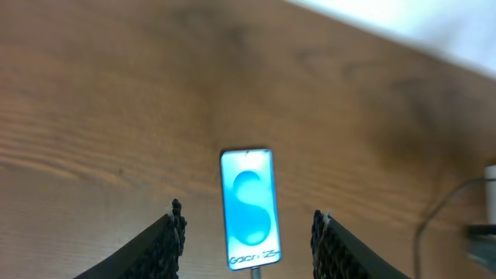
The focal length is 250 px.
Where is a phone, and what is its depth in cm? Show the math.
Pixel: (246, 166)
Edge pixels: (224, 210), (276, 206)
Apparent size = sqrt((276 - 224)^2 + (210 - 206)^2) = 52 px
Physical size ≈ 7.4 cm
Distance = focal length * physical size / apparent size = 250 * 7.4 / 52 = 35.6 cm
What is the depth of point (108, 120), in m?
0.322
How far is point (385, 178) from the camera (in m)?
0.432
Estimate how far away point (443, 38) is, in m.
0.475
